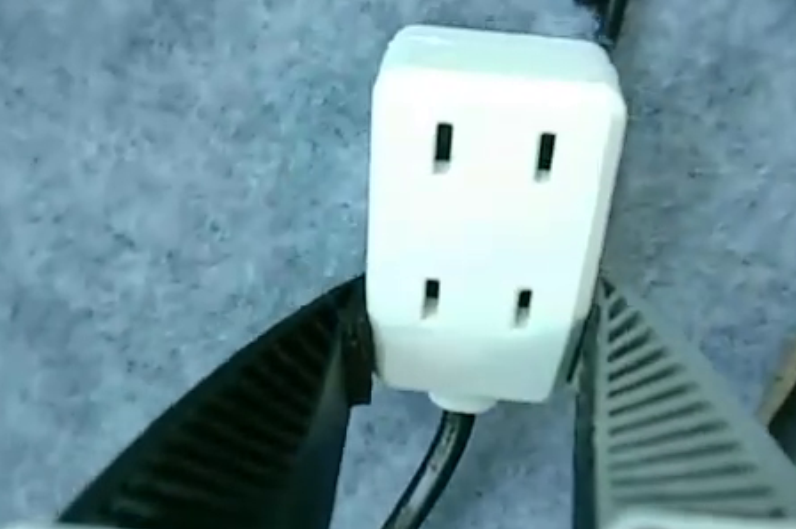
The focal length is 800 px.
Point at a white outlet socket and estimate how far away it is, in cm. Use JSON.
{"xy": [498, 212], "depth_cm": 10.2}
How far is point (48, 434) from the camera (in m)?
0.133
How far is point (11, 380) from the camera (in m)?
0.127
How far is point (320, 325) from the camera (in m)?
0.111
